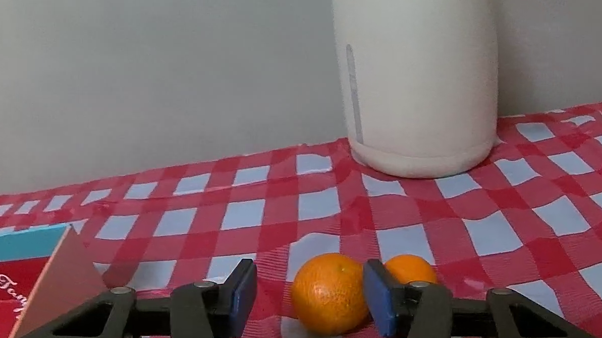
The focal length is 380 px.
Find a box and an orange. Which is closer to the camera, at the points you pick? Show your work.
Box: pixel (19, 273), depth ≈ 19.6 cm
Orange: pixel (328, 287), depth ≈ 15.7 cm
Comparison: 15.7 < 19.6
Closer: orange
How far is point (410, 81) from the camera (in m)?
0.239
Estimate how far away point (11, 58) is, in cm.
34.8
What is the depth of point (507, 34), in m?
0.343
